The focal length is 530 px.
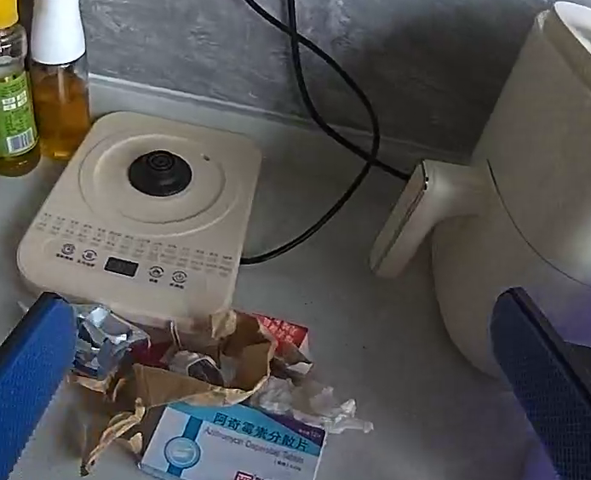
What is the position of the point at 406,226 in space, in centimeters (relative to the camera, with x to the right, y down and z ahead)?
(8.4, -0.9, 39.0)

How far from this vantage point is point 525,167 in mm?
327

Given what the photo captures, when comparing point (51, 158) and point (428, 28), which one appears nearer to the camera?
point (428, 28)

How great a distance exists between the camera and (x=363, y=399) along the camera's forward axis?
37.8 cm

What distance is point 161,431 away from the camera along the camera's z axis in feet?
1.02

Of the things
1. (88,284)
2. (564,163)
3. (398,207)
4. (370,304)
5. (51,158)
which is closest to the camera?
(564,163)

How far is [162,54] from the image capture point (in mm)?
476

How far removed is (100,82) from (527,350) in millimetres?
505

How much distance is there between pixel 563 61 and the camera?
11.23 inches

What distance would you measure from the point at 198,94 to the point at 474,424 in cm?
39.7

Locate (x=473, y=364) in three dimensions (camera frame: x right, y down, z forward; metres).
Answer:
(0.147, 0.108, 0.415)

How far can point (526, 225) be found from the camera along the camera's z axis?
325 mm

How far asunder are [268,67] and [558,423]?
44.7 centimetres

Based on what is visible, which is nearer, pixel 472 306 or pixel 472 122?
pixel 472 306

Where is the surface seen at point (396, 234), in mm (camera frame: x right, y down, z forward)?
(78, -3, 401)

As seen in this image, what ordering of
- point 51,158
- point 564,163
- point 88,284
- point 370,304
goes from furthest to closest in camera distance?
point 51,158
point 370,304
point 88,284
point 564,163

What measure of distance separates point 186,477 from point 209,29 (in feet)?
1.24

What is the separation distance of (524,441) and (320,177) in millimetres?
324

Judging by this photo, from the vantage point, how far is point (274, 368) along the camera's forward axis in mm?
356

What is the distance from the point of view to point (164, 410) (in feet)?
1.05

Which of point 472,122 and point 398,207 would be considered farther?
point 472,122

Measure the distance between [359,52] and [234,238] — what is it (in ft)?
0.67

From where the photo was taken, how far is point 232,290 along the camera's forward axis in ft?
1.27
